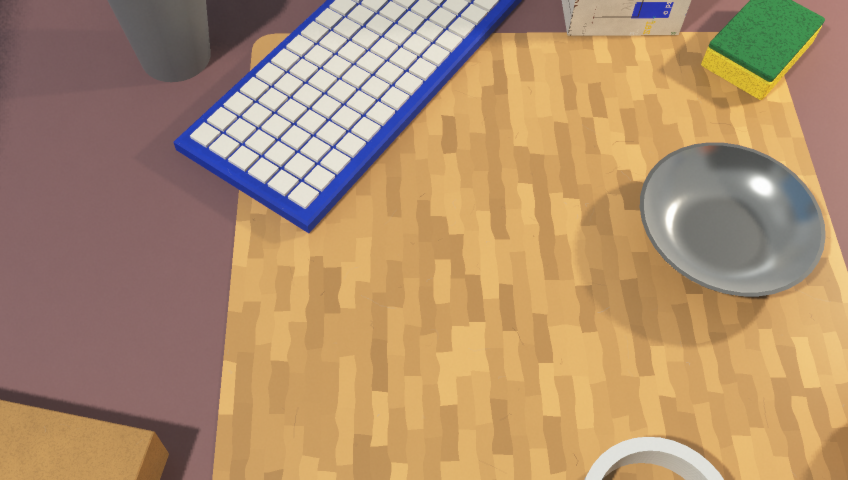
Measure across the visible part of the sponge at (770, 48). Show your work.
Physical span ≈ 6.3 cm
Endpoints: (734, 16), (791, 66)
Span in the image = sqrt((791 - 734)^2 + (66 - 16)^2) = 76 px
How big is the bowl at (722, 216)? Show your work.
Physical span ≈ 13.0 cm
Endpoints: (641, 193), (823, 245)
Span in the image = sqrt((823 - 641)^2 + (245 - 193)^2) = 189 px
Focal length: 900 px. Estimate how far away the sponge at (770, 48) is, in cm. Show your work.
Distance from the camera = focal length * physical span / span in the image = 900 * 6.3 / 76 = 74.6 cm
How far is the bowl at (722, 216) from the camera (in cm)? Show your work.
Distance from the camera = focal length * physical span / span in the image = 900 * 13.0 / 189 = 61.9 cm
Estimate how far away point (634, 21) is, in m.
0.757
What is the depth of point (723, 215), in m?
0.670
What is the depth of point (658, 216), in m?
0.660
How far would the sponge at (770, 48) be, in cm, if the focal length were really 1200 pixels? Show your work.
Distance from the camera = focal length * physical span / span in the image = 1200 * 6.3 / 76 = 99.5 cm
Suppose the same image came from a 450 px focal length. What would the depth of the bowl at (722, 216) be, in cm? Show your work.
Distance from the camera = focal length * physical span / span in the image = 450 * 13.0 / 189 = 31.0 cm
